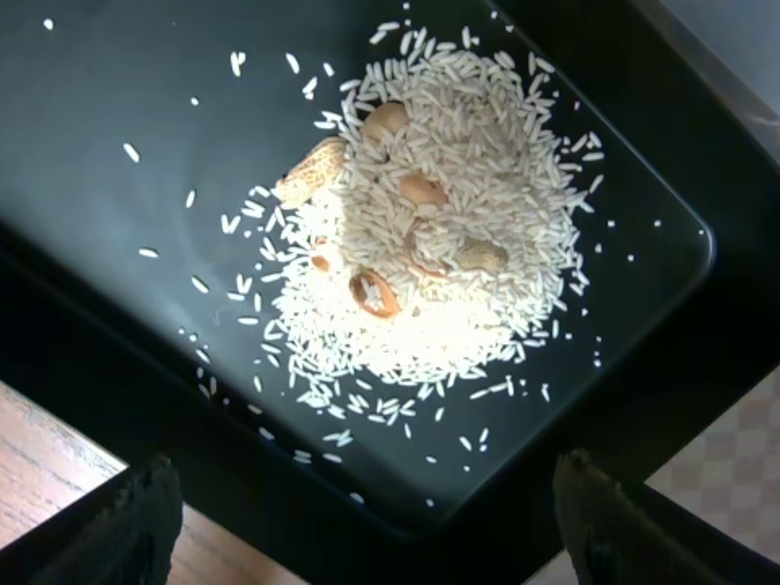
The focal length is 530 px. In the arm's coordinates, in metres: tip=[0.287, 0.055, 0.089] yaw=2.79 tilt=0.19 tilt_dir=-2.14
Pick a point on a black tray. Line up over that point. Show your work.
Black tray: pixel (34, 132)
Spot straight below the gripper: (351, 318)
Error right in the image ≈ -0.102 m
Error up in the image ≈ 0.061 m
Image right, in the arm's axes = (cos(yaw), sin(yaw)) = (cos(2.79), sin(2.79)) = (-0.939, 0.344)
Image up, in the arm's axes = (-sin(yaw), cos(yaw)) = (-0.344, -0.939)
Move = error right × image right + error up × image up = -0.102 × (-0.939, 0.344) + 0.061 × (-0.344, -0.939) = (0.075, -0.092) m
New position = tip + move = (0.287, 0.055) + (0.075, -0.092) = (0.362, -0.037) m
Length of the move = √(0.075² + (-0.092)²) = 0.119 m
Lined up already (within 0.02 m)? 0.119 ≥ 0.02, so no
